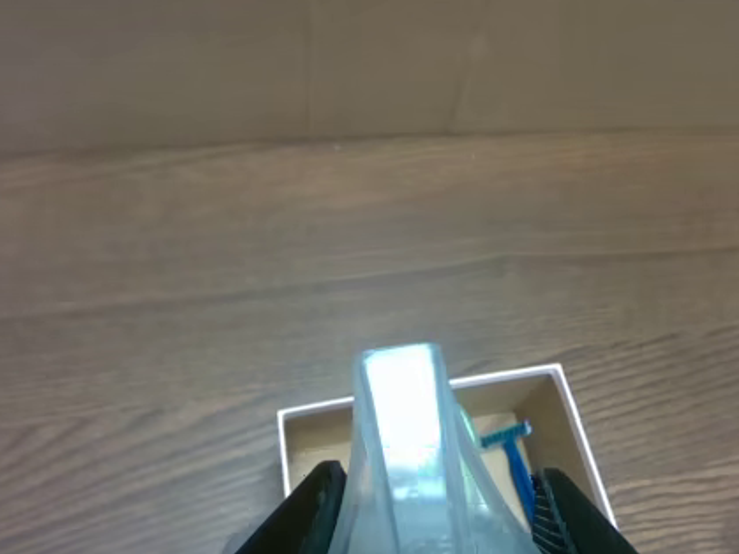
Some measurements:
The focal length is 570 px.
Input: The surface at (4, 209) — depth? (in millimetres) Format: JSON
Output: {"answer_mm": 522}
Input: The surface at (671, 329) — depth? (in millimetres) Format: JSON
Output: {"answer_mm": 510}
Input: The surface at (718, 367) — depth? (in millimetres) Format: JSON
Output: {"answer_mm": 493}
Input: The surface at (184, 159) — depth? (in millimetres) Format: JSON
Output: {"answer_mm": 563}
